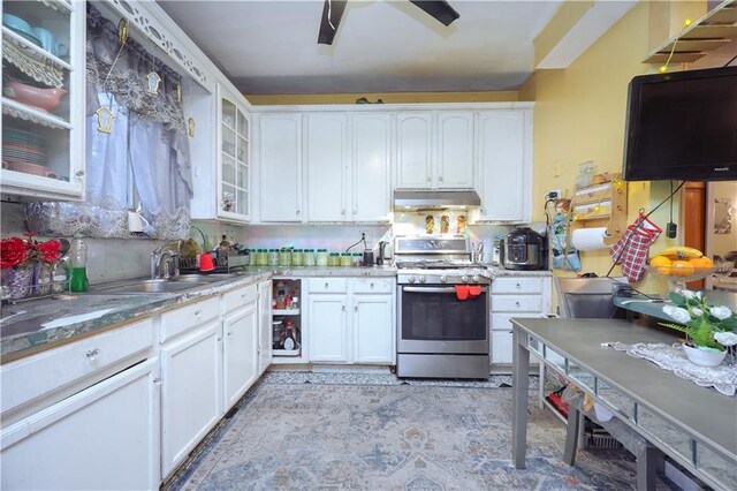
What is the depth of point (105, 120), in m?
1.588
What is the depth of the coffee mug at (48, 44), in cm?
120.7
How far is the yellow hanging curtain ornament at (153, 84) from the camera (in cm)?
191.0
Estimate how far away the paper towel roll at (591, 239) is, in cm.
211.9
